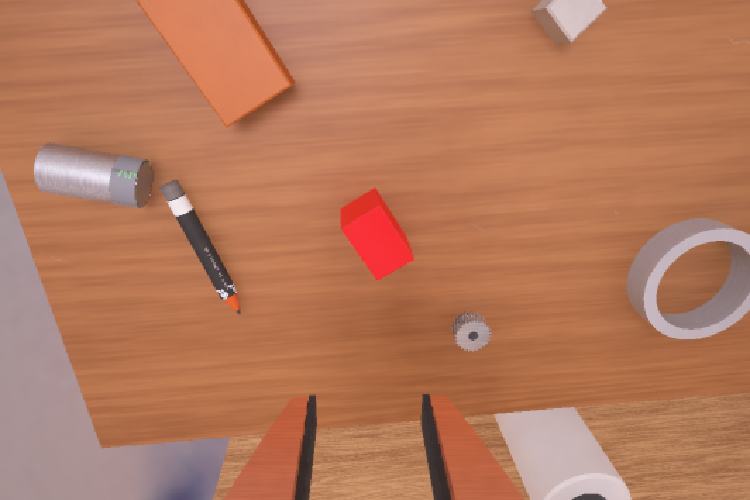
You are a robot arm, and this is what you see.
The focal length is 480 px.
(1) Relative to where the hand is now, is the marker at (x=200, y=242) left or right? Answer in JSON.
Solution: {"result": "left"}
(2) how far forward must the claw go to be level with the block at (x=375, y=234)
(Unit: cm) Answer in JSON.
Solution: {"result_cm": 18.4}
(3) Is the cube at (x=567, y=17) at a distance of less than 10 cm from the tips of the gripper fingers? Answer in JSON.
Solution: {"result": false}
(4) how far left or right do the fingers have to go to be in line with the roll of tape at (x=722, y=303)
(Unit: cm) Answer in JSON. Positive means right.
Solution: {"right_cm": 29.4}
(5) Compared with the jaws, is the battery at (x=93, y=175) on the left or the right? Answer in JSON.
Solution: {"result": "left"}
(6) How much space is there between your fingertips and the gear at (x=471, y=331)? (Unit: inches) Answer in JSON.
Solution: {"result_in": 10.2}
